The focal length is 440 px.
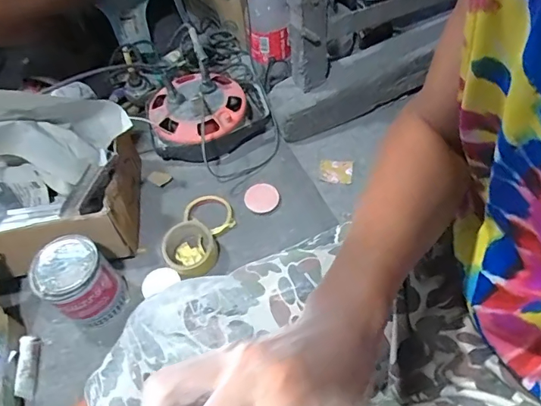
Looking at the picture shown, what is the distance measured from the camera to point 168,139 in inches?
34.75

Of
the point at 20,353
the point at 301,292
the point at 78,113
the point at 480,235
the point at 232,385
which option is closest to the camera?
the point at 232,385

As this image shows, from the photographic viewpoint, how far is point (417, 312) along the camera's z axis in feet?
1.336

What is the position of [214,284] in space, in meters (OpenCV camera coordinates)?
(-0.059, 0.087, 0.470)

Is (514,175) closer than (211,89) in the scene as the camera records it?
Yes

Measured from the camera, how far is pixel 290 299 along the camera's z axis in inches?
17.57

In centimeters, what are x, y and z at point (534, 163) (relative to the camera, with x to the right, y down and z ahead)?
(16.7, -2.5, 27.9)

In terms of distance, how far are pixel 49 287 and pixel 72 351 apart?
148mm

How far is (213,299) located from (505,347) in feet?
0.859

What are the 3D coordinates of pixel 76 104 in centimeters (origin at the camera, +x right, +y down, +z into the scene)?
(-31.9, -16.3, 72.7)

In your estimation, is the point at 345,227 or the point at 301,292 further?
the point at 345,227

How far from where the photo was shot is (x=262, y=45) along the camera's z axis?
2.932 ft

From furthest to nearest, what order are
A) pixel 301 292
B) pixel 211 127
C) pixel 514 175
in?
pixel 211 127 → pixel 301 292 → pixel 514 175

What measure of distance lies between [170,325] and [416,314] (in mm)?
238

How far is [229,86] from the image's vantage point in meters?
0.949

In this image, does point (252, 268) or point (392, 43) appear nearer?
point (252, 268)

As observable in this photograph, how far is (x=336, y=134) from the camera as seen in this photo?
964 mm

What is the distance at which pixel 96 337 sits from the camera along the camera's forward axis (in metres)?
0.730

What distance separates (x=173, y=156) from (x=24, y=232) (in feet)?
1.031

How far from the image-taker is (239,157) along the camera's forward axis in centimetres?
93.5

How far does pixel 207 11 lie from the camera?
1.154 metres

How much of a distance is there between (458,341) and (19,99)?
2.255 ft

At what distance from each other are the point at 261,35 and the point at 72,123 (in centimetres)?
39.7
